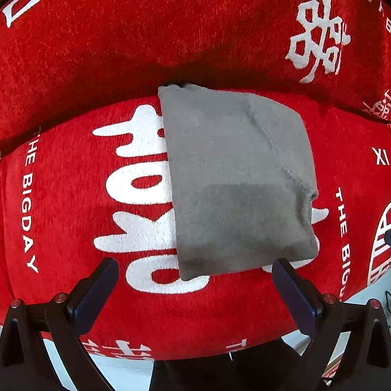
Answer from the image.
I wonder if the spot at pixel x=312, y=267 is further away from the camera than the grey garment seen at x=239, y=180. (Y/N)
Y
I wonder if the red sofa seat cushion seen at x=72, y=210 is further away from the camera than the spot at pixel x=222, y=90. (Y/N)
N
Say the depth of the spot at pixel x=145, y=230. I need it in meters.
Approx. 0.254 m
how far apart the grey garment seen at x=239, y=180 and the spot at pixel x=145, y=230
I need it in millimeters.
Approx. 145 mm
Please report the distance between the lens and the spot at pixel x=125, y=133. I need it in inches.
Approx. 11.1 in
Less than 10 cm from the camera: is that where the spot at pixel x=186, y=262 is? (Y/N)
N
